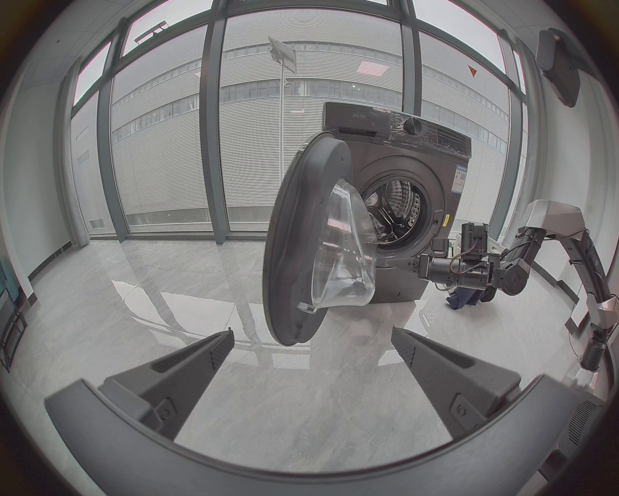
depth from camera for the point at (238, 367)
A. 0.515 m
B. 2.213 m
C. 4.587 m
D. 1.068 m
A
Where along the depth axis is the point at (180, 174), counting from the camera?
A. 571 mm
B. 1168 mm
B
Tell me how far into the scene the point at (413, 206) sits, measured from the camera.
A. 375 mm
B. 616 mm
B
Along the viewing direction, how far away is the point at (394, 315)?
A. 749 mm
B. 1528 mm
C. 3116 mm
A
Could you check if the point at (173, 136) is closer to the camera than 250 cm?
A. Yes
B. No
A
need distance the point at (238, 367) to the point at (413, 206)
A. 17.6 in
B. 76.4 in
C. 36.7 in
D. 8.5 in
C
